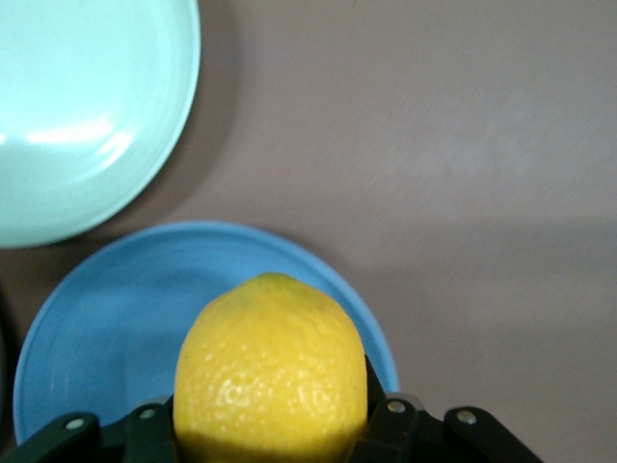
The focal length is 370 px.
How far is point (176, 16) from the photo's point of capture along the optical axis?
0.602 ft

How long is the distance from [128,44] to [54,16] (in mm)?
41

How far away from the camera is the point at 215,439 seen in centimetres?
9.3

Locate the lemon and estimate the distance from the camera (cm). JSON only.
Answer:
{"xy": [269, 376], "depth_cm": 9.6}

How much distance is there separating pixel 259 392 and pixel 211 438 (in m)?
0.017

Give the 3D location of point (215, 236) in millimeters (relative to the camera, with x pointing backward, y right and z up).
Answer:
(-190, -49, -2)

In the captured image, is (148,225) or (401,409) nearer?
(401,409)

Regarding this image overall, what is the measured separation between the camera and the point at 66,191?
0.189 m

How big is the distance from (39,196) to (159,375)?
0.113m

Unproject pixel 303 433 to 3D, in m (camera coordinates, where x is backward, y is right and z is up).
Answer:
(-0.093, -0.002, -0.050)

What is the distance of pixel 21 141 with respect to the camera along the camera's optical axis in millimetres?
195

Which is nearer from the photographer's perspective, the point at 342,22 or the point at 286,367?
the point at 286,367

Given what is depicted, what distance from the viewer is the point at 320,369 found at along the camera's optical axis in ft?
0.328

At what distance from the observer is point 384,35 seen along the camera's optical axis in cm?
19.8

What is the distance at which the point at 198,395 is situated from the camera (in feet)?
0.323

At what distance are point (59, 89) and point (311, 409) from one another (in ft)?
0.671

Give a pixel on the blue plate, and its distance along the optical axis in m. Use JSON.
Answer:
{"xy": [96, 329], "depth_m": 0.196}

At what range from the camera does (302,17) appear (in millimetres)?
198

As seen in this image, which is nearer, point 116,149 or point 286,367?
point 286,367
